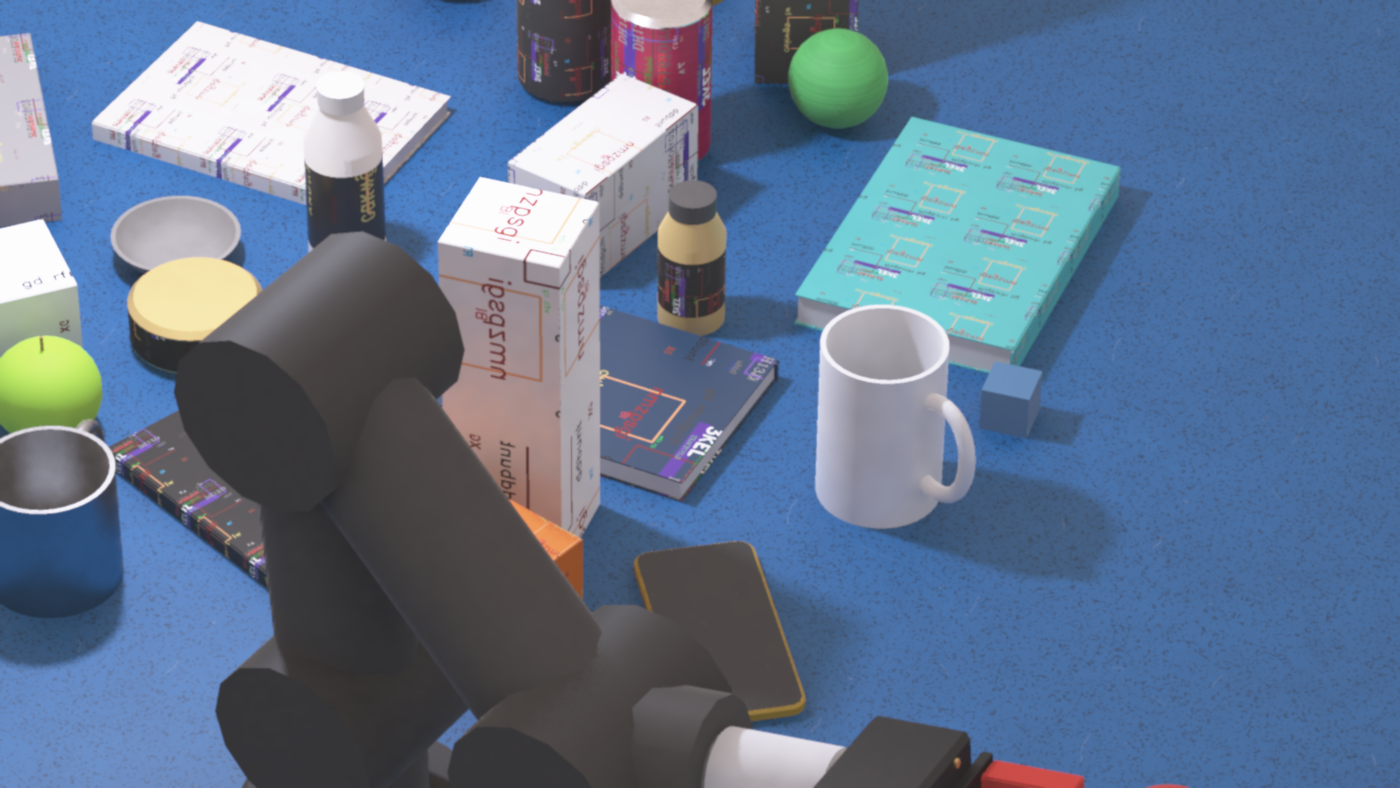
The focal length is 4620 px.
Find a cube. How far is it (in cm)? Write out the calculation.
Location: (1010, 399)
Edge pixels: (1003, 433), (1017, 366)
Apparent size = sqrt((1017 - 1003)**2 + (433 - 366)**2) = 68 px
Real size ~ 4.3 cm
Depth = focal length * real size / apparent size = 4620 * 4.3 / 68 = 292.1 cm
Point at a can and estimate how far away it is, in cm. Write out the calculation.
Location: (184, 306)
Edge pixels: (134, 348), (224, 261)
Apparent size = sqrt((224 - 134)**2 + (348 - 261)**2) = 125 px
Real size ~ 8.3 cm
Depth = focal length * real size / apparent size = 4620 * 8.3 / 125 = 306.8 cm
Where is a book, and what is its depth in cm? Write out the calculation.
Location: (964, 239)
Edge pixels: (846, 217), (1071, 275)
Apparent size = sqrt((1071 - 846)**2 + (275 - 217)**2) = 232 px
Real size ~ 15.2 cm
Depth = focal length * real size / apparent size = 4620 * 15.2 / 232 = 302.7 cm
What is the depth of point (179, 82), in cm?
311.6
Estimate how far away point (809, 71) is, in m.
3.068
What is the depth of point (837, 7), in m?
3.108
